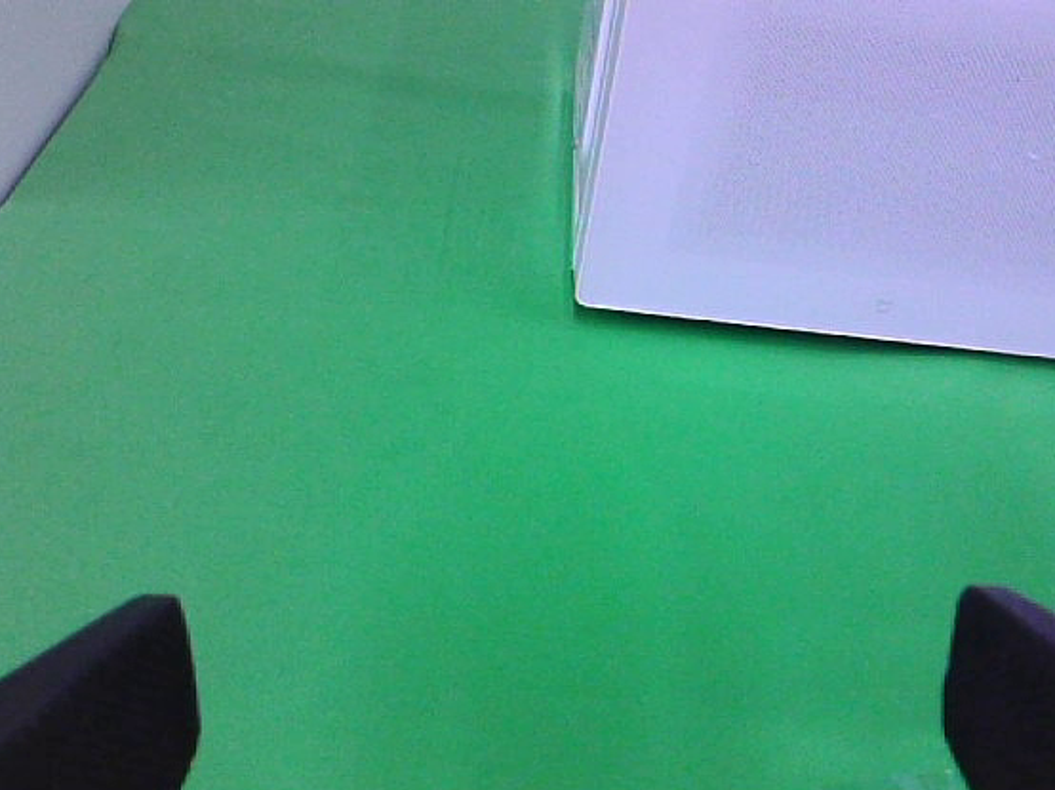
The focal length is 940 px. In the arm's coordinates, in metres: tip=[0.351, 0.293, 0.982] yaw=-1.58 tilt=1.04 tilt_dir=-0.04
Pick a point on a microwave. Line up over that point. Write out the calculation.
Microwave: pixel (884, 170)
Where the gripper would land: below the image
Offset right in the image ≈ 0.159 m
Offset up in the image ≈ 0.323 m
Image right, in the arm's axes = (cos(yaw), sin(yaw)) = (cos(-1.58), sin(-1.58)) = (-0.009, -1.000)
Image up, in the arm's axes = (-sin(yaw), cos(yaw)) = (1.000, -0.009)
Move = offset right · image right + offset up · image up = 0.159 · (-0.009, -1.000) + 0.323 · (1.000, -0.009) = (0.322, -0.162) m
Target = tip + move = (0.351, 0.293) + (0.322, -0.162) = (0.673, 0.131) m
Distance to move = √(0.322² + (-0.162)²) = 0.360 m
Lined up before the move (within 0.02 m)? 0.360 ≥ 0.02, so no
